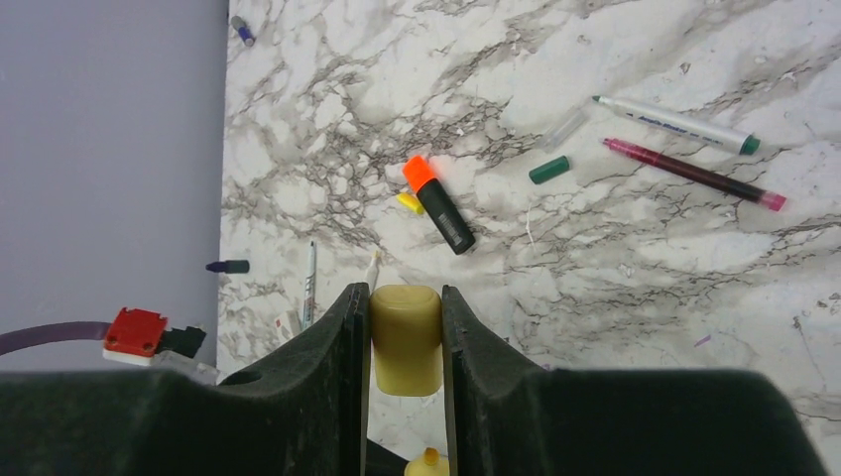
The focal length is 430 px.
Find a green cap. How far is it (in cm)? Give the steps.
Location: (555, 166)
Opposite edges: (531, 179), (567, 162)
Apparent size = sqrt((567 - 531)**2 + (179 - 162)**2) = 40 px
Physical size ~ 3.0 cm
Depth = focal length * physical size / apparent size = 430 * 3.0 / 40 = 32.2 cm
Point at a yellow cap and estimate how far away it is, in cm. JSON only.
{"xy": [407, 198], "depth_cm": 43.4}
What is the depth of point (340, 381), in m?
0.085
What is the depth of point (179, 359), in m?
0.161
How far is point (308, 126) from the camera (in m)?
0.552
